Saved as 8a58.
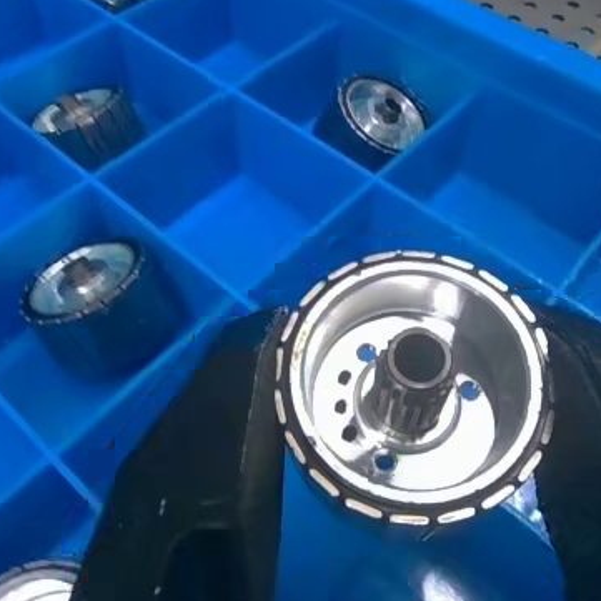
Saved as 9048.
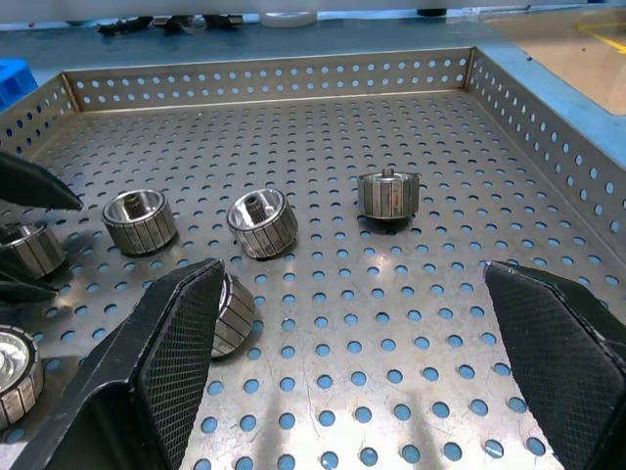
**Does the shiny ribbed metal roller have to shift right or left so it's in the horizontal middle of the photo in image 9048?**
right

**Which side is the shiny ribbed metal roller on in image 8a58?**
right

